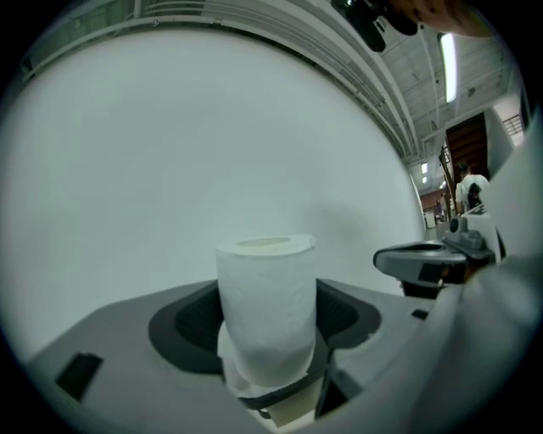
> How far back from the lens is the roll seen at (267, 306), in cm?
5.8 centimeters.
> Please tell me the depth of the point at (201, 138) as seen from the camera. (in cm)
17.6 centimeters.
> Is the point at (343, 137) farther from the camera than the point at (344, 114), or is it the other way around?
The point at (344, 114).
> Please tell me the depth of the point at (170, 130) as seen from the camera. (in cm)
15.5 centimeters.
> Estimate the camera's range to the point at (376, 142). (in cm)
70.5 centimeters.
